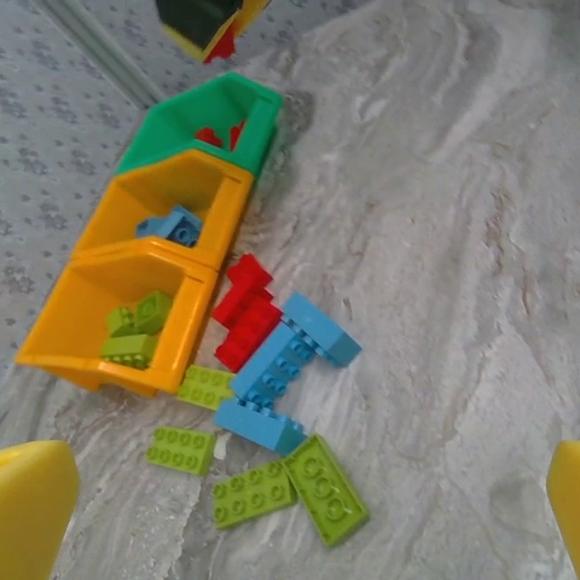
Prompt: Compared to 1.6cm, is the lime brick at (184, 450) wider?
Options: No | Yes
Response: Yes

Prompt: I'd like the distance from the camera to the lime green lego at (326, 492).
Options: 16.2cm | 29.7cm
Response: 29.7cm

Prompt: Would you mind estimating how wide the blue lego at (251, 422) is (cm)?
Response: 2.4cm.

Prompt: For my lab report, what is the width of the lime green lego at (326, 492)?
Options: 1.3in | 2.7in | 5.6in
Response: 1.3in

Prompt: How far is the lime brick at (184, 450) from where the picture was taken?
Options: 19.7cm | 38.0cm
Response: 38.0cm

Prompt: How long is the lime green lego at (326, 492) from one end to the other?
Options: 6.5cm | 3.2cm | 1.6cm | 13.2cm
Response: 6.5cm

